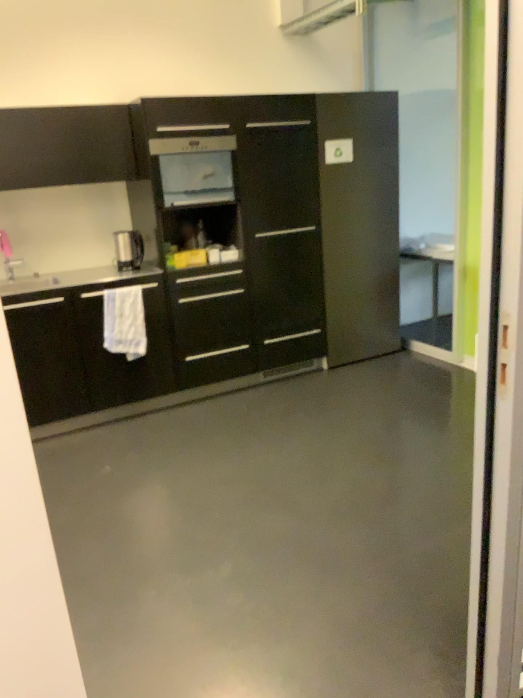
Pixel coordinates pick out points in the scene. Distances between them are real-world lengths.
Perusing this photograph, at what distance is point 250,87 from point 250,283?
56.5 inches

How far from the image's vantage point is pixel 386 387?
3824mm

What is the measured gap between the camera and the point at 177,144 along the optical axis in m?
3.44

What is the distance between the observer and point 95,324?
3.44m

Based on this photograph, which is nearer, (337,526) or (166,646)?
(166,646)

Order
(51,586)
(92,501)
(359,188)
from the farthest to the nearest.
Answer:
(359,188) > (92,501) > (51,586)

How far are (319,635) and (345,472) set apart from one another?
104 centimetres

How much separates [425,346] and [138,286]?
2.17 m

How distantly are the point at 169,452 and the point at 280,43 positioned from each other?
300 centimetres

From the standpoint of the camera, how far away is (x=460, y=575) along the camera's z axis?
2.05 m

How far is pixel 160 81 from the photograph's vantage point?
389 cm

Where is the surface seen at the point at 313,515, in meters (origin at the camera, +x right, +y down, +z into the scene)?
(0.23, 0.74, 2.49)

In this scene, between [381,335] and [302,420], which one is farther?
[381,335]

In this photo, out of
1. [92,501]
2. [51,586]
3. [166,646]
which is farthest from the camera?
[92,501]

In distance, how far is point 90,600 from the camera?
209cm

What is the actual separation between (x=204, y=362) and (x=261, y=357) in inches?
16.8

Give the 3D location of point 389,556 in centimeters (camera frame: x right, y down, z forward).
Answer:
(48, 80, 219)

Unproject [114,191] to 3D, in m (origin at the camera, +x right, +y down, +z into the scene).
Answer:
(-0.98, -1.01, 3.94)

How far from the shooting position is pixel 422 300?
14.8 feet

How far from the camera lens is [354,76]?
4.50m

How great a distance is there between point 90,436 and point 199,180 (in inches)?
65.1

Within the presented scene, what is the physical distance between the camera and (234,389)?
3949 millimetres

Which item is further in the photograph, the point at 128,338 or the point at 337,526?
the point at 128,338
